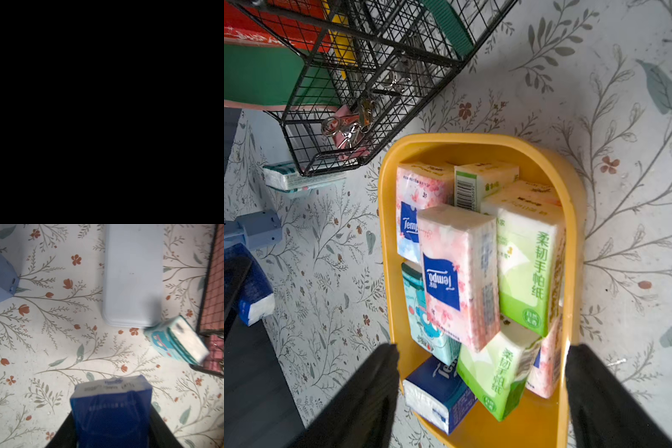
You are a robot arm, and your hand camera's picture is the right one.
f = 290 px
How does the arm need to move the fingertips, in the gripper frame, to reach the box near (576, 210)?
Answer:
right: 0.047 m, up: 0.013 m, forward: 0.071 m
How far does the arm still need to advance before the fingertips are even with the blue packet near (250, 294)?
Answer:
~0.164 m
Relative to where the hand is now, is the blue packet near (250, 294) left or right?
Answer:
left
